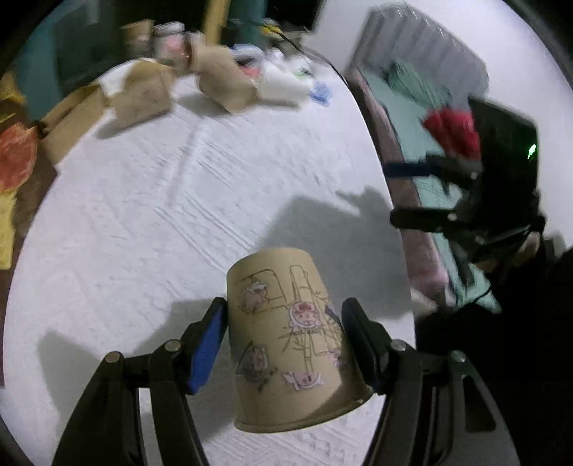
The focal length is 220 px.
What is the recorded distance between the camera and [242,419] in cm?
7.4

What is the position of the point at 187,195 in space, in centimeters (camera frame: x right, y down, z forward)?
(-10.0, -5.0, 20.9)

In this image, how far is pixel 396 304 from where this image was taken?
0.671 feet

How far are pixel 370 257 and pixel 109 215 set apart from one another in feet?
0.941

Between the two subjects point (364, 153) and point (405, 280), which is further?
point (364, 153)

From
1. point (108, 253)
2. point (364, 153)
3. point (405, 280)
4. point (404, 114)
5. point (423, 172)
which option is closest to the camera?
point (108, 253)

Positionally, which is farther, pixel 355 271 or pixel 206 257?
pixel 355 271

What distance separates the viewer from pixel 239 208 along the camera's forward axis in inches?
8.46

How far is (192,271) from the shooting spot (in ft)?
0.587

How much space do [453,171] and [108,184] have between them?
1.277ft

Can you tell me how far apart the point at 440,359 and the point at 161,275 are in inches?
8.03

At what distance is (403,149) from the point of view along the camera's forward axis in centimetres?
84.9

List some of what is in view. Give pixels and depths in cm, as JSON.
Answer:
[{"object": "tan paper cup", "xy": [287, 337], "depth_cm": 9.0}]

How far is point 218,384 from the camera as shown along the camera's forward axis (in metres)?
0.143

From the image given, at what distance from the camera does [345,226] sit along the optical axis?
23.2cm

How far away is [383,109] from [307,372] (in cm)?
139.6

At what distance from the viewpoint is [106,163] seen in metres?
0.205

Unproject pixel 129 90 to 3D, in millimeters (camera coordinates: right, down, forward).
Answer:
(-215, -213, 191)
